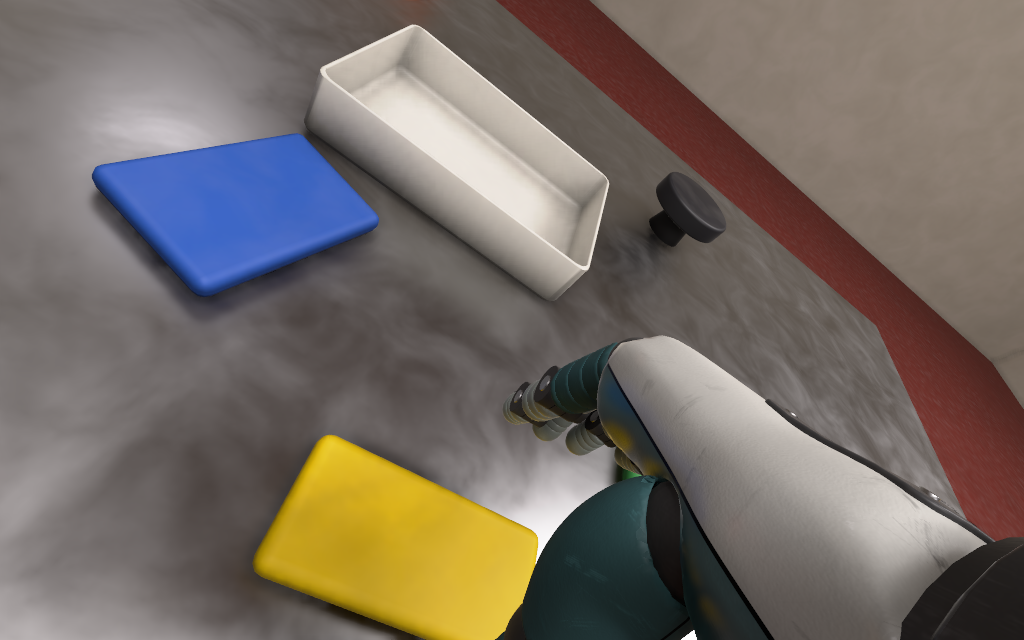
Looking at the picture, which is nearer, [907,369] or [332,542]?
[332,542]

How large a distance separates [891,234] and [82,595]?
7.174m

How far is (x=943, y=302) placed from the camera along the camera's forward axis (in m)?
5.982

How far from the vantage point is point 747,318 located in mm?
580

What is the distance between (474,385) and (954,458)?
4.366 meters

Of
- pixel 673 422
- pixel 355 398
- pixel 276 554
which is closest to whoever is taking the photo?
pixel 673 422

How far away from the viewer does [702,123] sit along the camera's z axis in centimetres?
467.7

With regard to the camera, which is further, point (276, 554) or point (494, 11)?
point (494, 11)

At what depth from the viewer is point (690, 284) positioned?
0.544 meters

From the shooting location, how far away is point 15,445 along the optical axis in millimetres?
167

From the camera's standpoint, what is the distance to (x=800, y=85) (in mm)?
4928

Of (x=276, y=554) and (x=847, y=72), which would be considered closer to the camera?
(x=276, y=554)

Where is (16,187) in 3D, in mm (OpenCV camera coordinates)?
(-216, -58, 212)

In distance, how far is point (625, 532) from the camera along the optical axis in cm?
9.0

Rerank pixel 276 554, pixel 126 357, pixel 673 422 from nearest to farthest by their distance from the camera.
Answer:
1. pixel 673 422
2. pixel 276 554
3. pixel 126 357

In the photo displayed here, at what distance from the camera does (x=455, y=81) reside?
0.440 meters

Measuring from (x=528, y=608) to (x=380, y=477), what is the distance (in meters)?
0.127

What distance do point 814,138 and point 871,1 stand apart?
1.234 meters

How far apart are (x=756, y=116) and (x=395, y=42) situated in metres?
5.849

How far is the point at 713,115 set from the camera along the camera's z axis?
517.5 centimetres

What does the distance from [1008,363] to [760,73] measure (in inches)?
196.13

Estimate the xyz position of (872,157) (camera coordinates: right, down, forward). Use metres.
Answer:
(3.827, -1.725, 5.176)

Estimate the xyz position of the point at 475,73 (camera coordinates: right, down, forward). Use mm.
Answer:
(-32, -218, 431)
